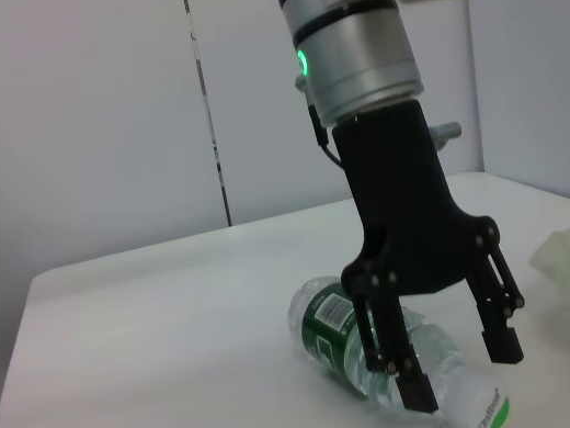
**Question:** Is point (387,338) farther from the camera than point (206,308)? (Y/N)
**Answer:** N

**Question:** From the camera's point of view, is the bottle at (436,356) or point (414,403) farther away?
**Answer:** bottle at (436,356)

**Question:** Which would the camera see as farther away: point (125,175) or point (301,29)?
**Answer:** point (125,175)

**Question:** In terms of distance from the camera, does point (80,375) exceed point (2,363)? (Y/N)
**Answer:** N

